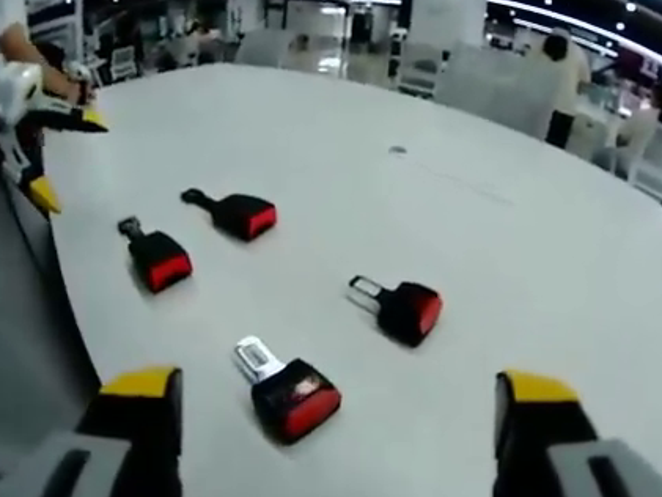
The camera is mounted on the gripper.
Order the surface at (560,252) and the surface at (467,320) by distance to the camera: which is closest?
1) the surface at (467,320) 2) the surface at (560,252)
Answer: 1
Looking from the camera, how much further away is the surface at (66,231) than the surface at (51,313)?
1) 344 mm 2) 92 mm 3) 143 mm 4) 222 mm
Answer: 2
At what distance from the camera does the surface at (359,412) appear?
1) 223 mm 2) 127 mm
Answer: 1
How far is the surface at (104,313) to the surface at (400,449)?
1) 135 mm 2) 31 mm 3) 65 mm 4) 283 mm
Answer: 4
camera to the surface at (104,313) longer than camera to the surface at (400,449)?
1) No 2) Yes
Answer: 2
